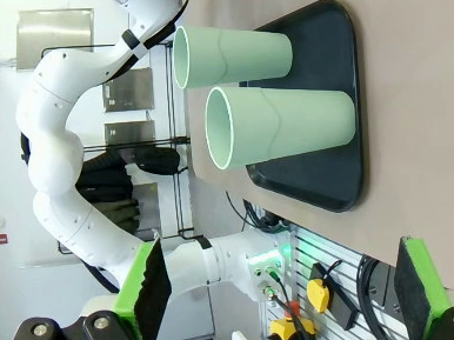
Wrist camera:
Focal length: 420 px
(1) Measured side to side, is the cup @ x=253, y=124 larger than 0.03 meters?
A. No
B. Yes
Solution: B
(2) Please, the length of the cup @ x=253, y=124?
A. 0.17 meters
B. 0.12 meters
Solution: A
